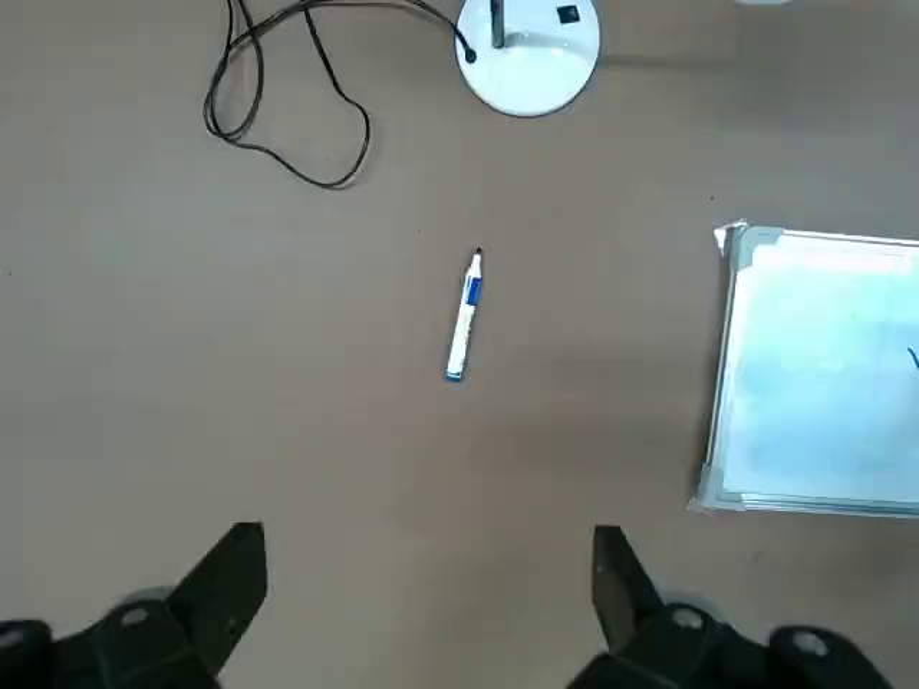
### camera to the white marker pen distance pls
The camera depth at the white marker pen is 56.5 centimeters.

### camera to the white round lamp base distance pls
The camera is separated from the white round lamp base by 53.3 centimeters.

